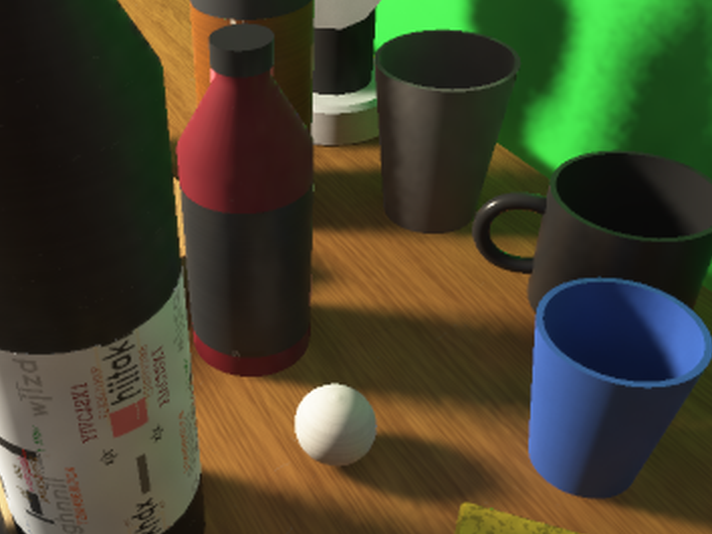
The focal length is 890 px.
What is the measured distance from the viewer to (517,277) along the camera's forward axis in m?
0.58

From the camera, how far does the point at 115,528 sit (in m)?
0.34

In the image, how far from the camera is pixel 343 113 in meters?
0.67

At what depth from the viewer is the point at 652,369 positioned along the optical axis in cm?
44.6

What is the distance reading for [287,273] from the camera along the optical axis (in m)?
0.46
